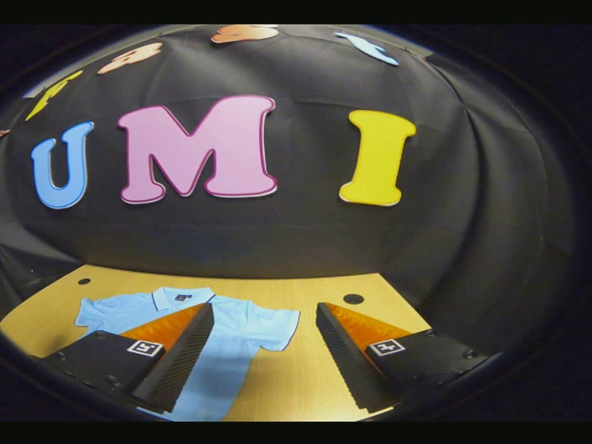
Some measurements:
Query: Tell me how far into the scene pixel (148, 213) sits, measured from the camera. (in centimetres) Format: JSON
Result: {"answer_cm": 39.8}
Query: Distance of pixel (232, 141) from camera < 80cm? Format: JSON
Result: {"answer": true}
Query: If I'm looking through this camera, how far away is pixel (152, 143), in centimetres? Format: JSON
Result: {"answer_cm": 31.6}
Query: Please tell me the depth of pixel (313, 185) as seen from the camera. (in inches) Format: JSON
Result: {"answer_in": 17.5}
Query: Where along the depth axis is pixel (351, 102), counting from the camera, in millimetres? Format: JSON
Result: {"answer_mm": 356}
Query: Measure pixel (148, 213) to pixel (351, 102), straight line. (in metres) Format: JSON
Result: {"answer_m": 0.593}
